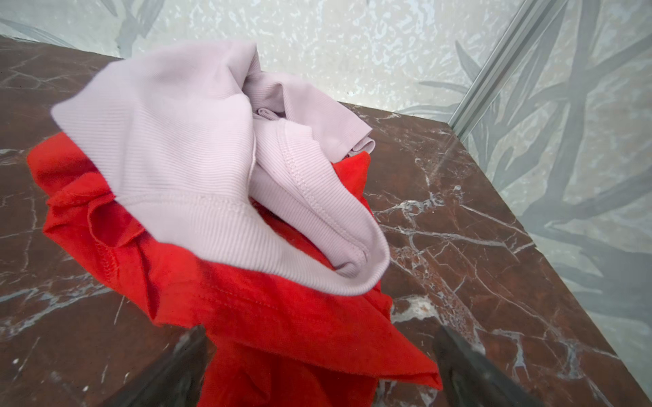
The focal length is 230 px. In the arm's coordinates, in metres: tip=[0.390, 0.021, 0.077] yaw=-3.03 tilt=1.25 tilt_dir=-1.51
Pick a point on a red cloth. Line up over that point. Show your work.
Red cloth: pixel (309, 346)
Where the gripper would land: (304, 356)
Error right in the picture ≈ 0.002 m
Error up in the picture ≈ 0.005 m
Picture right, in the arm's axes = (cos(yaw), sin(yaw)) = (cos(-3.03), sin(-3.03)) = (-0.994, -0.111)
Picture up, in the arm's axes = (-sin(yaw), cos(yaw)) = (0.111, -0.994)
Move = error right × picture right + error up × picture up = 0.002 × (-0.994, -0.111) + 0.005 × (0.111, -0.994) = (-0.001, -0.005) m
Goal = tip + move = (0.390, 0.021) + (-0.001, -0.005) = (0.389, 0.016) m
Distance to move = √((-0.001)² + (-0.005)²) = 0.005 m
Lined up to begin with (within 0.02 m)? 0.005 < 0.02, so yes
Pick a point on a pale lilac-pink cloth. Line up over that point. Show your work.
Pale lilac-pink cloth: pixel (198, 132)
Where the gripper would land: (304, 356)
Error right in the picture ≈ -0.071 m
Error up in the picture ≈ 0.087 m
Picture right, in the arm's axes = (cos(yaw), sin(yaw)) = (cos(-3.03), sin(-3.03)) = (-0.994, -0.111)
Picture up, in the arm's axes = (-sin(yaw), cos(yaw)) = (0.111, -0.994)
Move = error right × picture right + error up × picture up = -0.071 × (-0.994, -0.111) + 0.087 × (0.111, -0.994) = (0.080, -0.079) m
Goal = tip + move = (0.390, 0.021) + (0.080, -0.079) = (0.470, -0.058) m
Distance to move = √(0.080² + (-0.079)²) = 0.112 m
Lined up to begin with (within 0.02 m)? 0.112 ≥ 0.02, so no
